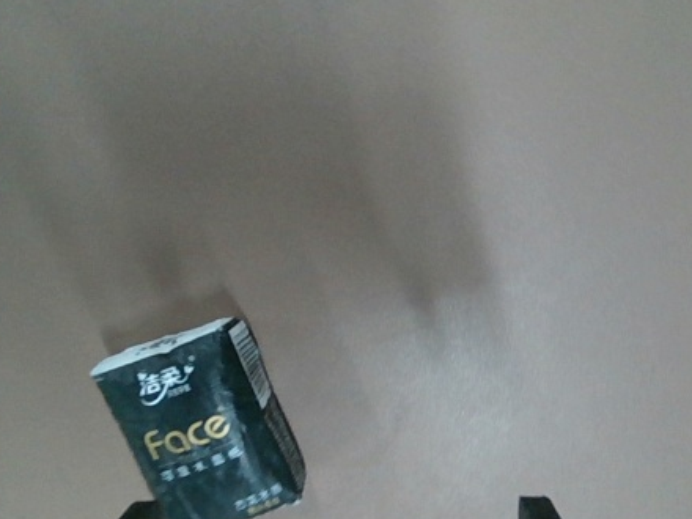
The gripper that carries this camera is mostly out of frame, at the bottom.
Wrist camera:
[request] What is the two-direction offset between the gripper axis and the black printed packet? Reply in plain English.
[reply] 5.5 centimetres to the left and 1.6 centimetres up to line up with the black printed packet.
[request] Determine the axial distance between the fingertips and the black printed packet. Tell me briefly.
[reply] Close to 4.9 centimetres.
